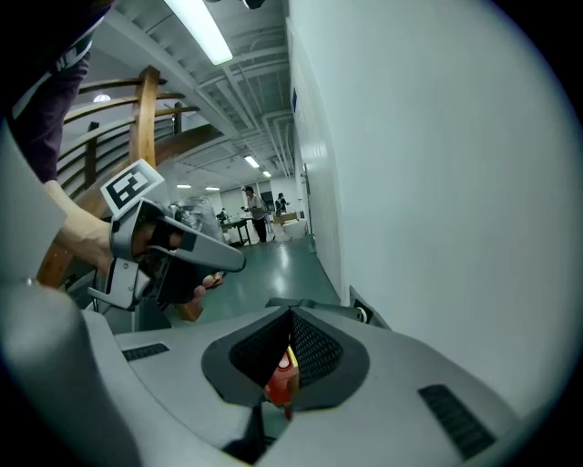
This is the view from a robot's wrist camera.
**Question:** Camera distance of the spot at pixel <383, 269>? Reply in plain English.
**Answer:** Judging by eye, the spot at pixel <383, 269> is 13.0 inches from the camera.

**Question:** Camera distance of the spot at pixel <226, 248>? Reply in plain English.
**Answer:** The spot at pixel <226, 248> sits 5.2 inches from the camera.

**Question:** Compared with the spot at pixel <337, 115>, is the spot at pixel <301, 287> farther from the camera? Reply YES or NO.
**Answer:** YES.

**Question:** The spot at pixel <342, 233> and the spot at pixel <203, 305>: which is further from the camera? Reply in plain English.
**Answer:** Of the spot at pixel <342, 233> and the spot at pixel <203, 305>, the camera is farther from the spot at pixel <203, 305>.

